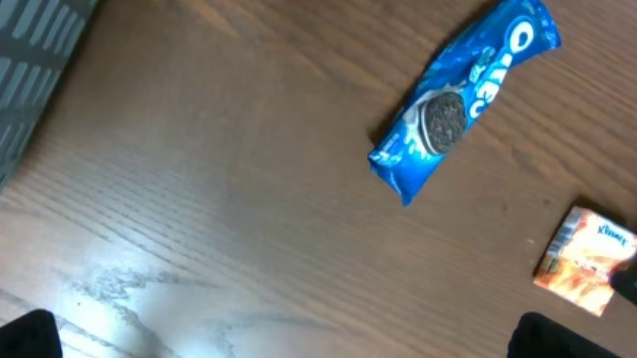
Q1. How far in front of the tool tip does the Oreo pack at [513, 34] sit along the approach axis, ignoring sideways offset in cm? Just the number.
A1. 27.6

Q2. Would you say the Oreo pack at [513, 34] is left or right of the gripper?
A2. right

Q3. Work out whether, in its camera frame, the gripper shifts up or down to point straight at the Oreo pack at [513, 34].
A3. up

